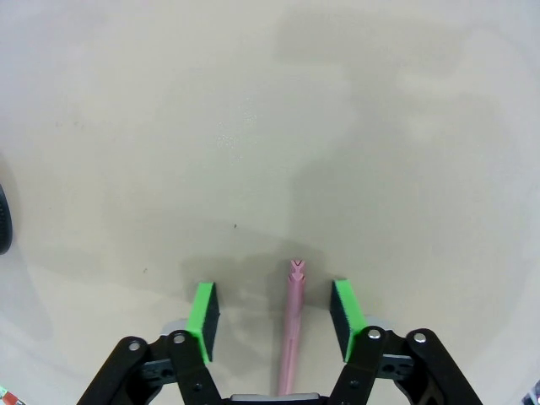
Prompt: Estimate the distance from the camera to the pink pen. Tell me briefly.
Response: Maybe 0.146 m.

